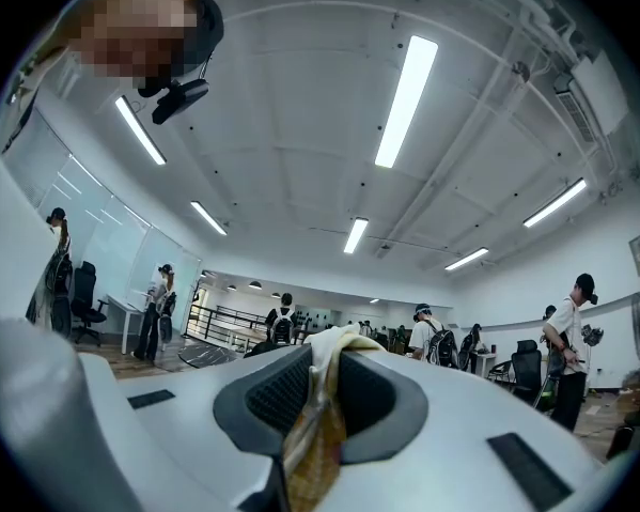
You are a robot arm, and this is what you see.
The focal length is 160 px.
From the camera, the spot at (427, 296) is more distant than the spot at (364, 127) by 3.00 m.
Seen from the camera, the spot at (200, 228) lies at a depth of 4.96 m.
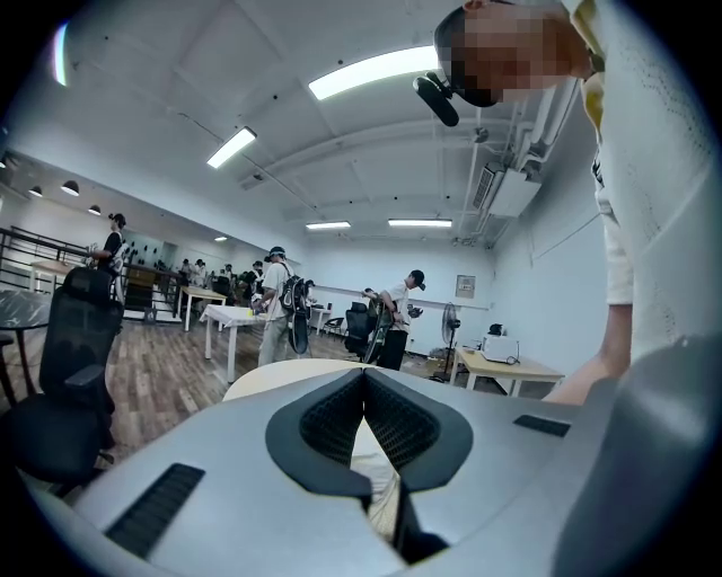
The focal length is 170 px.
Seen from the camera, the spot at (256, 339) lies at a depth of 3.66 m.
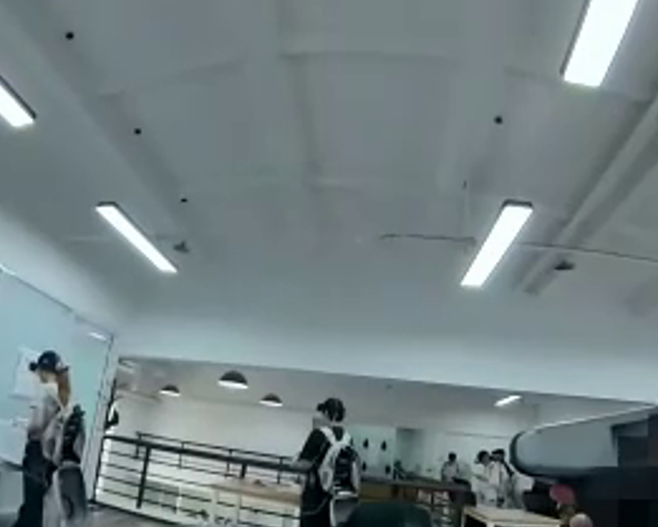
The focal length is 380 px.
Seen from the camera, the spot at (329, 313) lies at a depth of 5.70 m.
